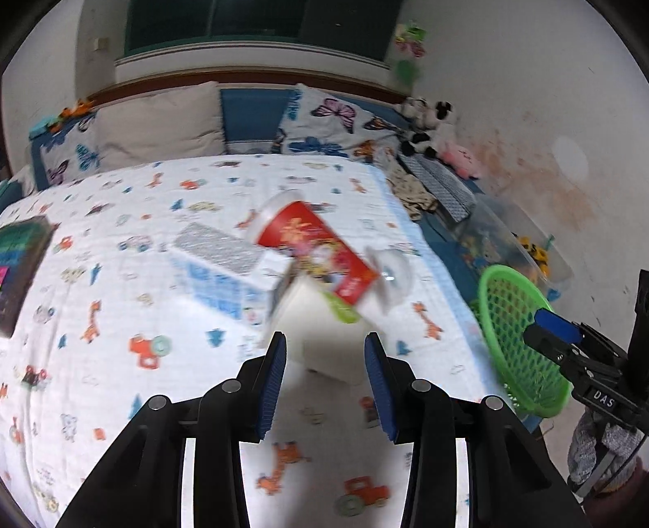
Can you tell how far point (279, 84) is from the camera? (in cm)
110.8 cm.
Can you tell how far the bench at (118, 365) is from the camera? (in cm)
16.0 cm.
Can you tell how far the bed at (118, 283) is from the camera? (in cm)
21.7 cm.
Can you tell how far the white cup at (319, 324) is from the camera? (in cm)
17.1 cm.
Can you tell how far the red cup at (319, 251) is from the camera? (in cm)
21.9 cm.
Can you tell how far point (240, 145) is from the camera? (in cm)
105.2 cm.
